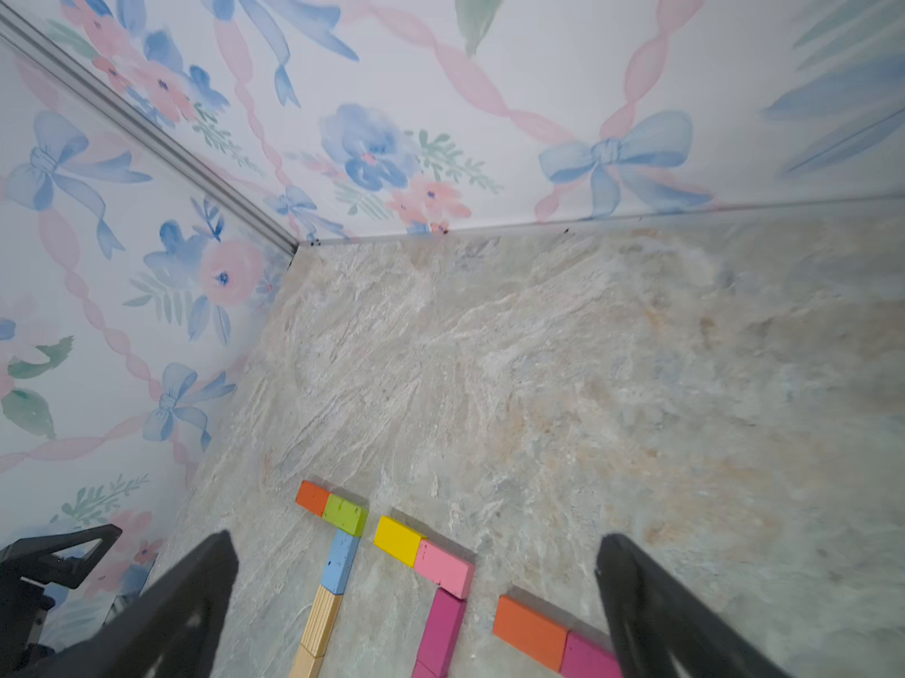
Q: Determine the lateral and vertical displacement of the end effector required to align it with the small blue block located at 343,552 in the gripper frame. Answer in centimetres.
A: 9.8 centimetres to the left, then 32.5 centimetres down
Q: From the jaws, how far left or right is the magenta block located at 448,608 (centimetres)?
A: 2.3 centimetres to the right
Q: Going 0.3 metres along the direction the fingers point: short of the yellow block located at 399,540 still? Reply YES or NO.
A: NO
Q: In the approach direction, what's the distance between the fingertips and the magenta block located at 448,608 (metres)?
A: 0.156 metres
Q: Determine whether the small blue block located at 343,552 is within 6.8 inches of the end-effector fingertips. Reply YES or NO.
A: NO
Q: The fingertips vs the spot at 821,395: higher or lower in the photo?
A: lower
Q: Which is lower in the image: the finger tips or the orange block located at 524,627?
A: the orange block located at 524,627
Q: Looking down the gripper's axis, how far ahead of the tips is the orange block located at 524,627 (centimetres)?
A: 12.7 centimetres
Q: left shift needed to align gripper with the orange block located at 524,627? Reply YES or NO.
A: NO
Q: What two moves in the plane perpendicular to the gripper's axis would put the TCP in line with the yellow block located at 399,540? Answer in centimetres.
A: 2.9 centimetres to the left, then 28.4 centimetres down
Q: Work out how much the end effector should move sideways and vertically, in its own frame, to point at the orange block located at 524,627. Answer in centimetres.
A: 8.5 centimetres to the right, then 26.4 centimetres down
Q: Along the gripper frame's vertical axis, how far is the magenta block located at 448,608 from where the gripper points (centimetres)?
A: 29.0 centimetres down
